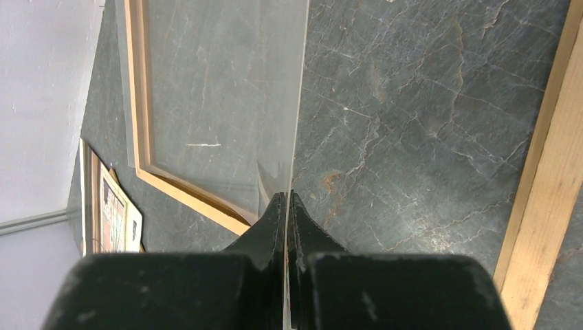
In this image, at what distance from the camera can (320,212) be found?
232 millimetres

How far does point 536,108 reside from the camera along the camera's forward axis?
0.14 m

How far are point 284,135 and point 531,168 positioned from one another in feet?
0.52

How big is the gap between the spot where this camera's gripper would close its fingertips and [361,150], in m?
0.08

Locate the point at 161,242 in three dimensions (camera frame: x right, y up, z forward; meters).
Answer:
(-0.191, -0.113, 0.439)

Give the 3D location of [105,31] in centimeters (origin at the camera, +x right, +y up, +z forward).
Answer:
(-28.9, 21.1, 46.2)

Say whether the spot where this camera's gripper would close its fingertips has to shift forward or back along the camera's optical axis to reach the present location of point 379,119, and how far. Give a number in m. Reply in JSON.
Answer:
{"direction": "forward", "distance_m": 0.040}

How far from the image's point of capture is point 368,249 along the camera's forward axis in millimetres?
209

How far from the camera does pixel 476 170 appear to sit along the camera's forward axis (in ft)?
0.52

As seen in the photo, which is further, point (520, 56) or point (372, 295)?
point (520, 56)

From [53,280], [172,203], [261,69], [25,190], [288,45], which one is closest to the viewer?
[288,45]

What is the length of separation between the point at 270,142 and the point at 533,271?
188 millimetres

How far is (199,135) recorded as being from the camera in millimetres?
329

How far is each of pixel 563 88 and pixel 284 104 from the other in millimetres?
165

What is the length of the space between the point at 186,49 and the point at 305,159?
7.63 inches

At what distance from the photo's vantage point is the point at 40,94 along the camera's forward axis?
21.82 inches

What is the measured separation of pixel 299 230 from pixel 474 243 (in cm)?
12.4

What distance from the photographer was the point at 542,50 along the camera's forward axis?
0.438 ft

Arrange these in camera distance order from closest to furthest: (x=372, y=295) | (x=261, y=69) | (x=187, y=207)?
(x=372, y=295)
(x=261, y=69)
(x=187, y=207)

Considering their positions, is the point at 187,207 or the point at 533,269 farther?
the point at 187,207

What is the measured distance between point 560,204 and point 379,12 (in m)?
0.14

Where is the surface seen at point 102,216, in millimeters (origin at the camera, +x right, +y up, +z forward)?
(-382, -102, 602)

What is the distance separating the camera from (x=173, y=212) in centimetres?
39.8

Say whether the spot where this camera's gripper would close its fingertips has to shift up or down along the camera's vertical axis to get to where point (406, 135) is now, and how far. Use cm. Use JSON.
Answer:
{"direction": "up", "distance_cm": 3.5}

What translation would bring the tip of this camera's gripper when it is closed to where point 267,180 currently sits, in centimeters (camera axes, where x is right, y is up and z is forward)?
(-1.9, 0.4, 11.3)

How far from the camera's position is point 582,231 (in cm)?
13.4
